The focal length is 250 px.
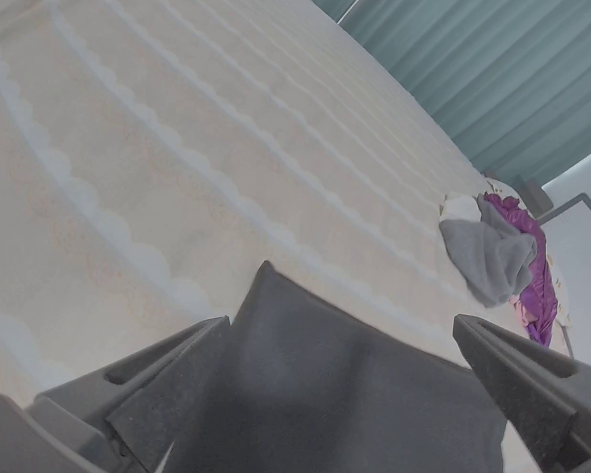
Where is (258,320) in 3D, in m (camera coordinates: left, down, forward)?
(0.022, 0.047, 0.139)

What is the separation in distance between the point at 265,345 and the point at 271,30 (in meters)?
0.506

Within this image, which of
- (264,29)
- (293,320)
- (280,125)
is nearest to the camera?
(293,320)

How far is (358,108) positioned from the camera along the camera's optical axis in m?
0.417

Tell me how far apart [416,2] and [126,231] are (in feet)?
5.122

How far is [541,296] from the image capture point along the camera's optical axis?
15.52 inches

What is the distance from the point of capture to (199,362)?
83 mm

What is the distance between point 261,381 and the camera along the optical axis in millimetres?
122

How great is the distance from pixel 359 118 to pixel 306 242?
304 millimetres

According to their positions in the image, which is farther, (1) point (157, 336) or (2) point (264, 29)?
(2) point (264, 29)

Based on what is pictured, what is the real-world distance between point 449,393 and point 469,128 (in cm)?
154.7

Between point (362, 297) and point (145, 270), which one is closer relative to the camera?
point (145, 270)

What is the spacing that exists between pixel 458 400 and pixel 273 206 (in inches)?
9.74

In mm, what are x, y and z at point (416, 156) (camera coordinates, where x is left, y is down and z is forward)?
(-261, -172, 476)

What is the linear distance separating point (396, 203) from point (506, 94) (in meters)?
1.404

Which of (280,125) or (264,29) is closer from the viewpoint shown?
(280,125)

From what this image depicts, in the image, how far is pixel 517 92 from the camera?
0.880 metres

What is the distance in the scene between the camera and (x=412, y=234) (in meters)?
0.301

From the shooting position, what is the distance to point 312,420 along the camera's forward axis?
12.2cm

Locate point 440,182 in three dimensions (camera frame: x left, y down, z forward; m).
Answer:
(-0.330, -0.120, 0.492)

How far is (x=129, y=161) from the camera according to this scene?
0.147 metres

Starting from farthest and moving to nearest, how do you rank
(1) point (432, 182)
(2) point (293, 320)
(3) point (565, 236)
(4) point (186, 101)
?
(3) point (565, 236) > (1) point (432, 182) > (4) point (186, 101) > (2) point (293, 320)

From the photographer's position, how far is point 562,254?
2.598ft
